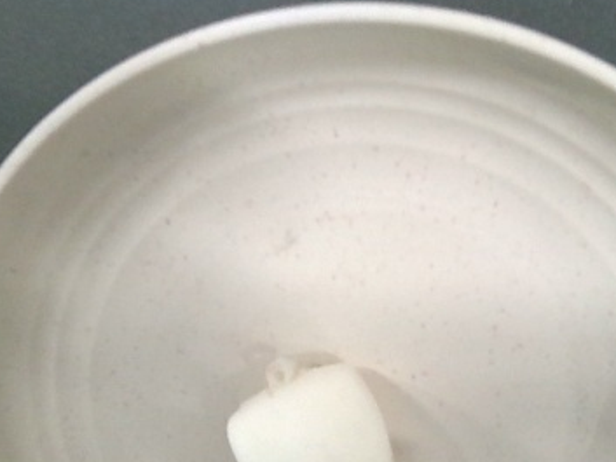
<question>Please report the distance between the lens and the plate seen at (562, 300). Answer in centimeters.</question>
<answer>About 15.4 cm.</answer>
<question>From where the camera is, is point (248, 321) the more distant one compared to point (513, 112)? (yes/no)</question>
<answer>Yes.</answer>
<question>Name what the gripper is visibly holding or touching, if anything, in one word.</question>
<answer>Nothing</answer>
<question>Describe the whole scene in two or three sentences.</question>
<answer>A large, round, off-white dish with fine speckles and faint concentric ridges fills most of the view. A smooth white object with rounded corners and a small nub sits at the bottom edge of the photo. A dark surface shows beyond the dish's rim.</answer>
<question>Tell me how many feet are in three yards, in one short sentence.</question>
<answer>There are nine feet in three yards.</answer>
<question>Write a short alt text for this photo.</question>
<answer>White object in a speckled off-white dish</answer>
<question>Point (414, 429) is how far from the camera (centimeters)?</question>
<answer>About 16.8 cm.</answer>
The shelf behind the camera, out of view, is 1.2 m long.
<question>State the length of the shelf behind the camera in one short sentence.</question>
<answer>The shelf behind the camera is 1.2 m long.</answer>
